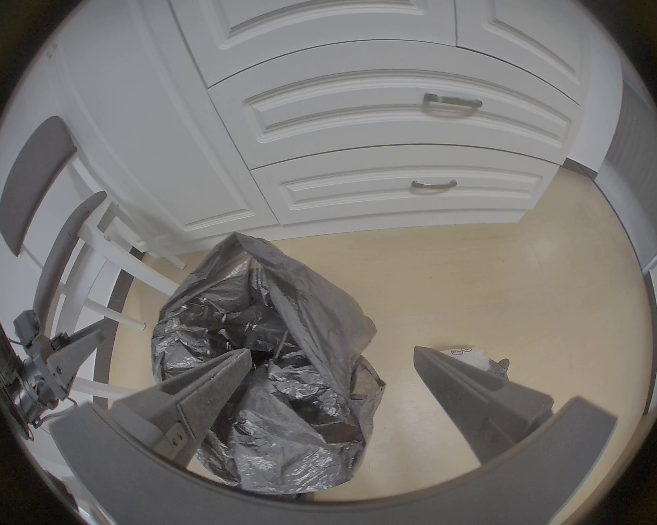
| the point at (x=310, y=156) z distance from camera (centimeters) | 31.3 |
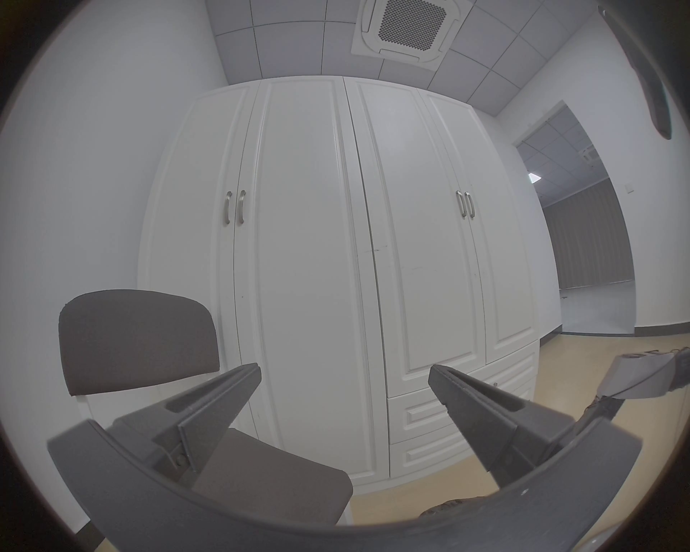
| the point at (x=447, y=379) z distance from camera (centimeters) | 7.3 |
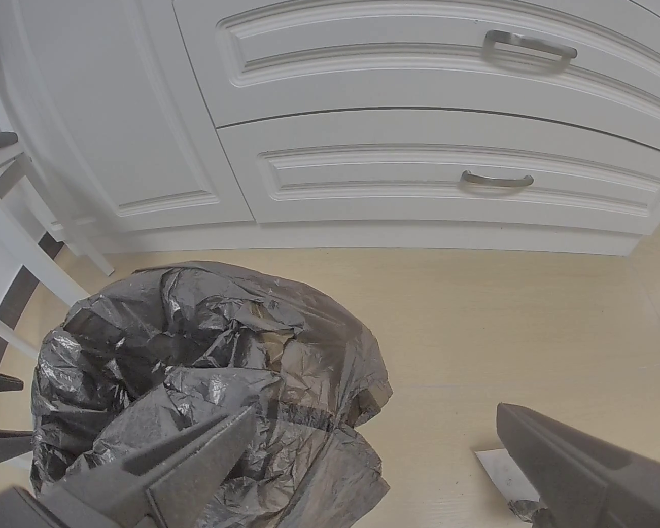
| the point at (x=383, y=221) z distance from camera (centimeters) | 44.1 |
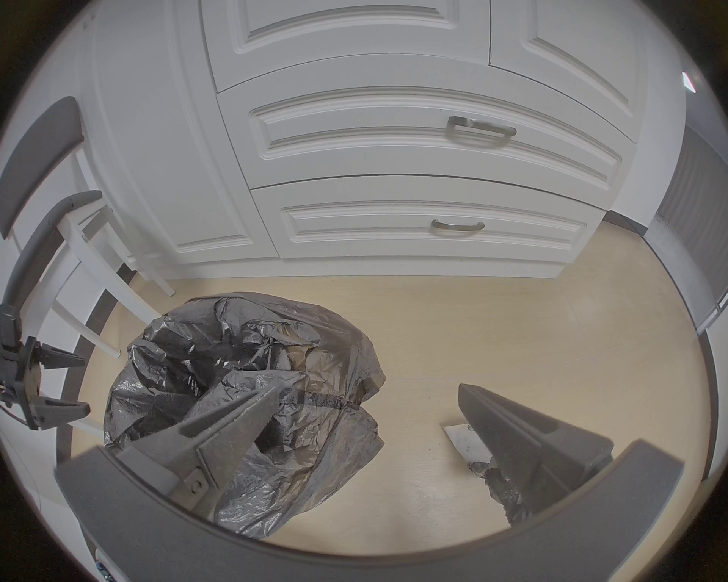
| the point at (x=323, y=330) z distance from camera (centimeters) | 16.0 |
